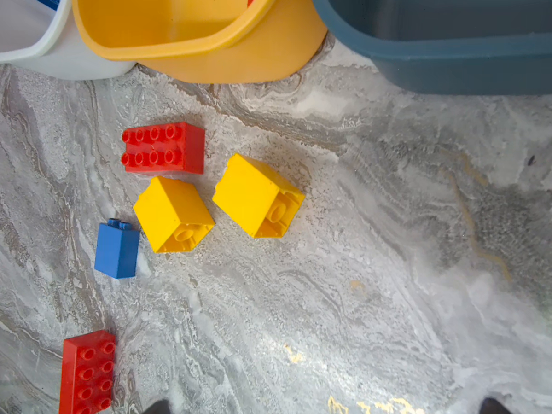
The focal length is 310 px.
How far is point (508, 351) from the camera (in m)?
0.152
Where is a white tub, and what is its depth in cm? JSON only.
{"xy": [14, 31], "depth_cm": 28.1}
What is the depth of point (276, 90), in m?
0.207
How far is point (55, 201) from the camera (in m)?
0.320
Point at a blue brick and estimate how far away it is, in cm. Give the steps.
Location: (119, 238)
Endpoints: (96, 246), (137, 251)
Span in the image = sqrt((137 - 96)^2 + (251 - 246)^2) = 41 px
Real span ≈ 3.4 cm
Distance from the camera = focal length * real span / span in the image = 310 * 3.4 / 41 = 25.7 cm
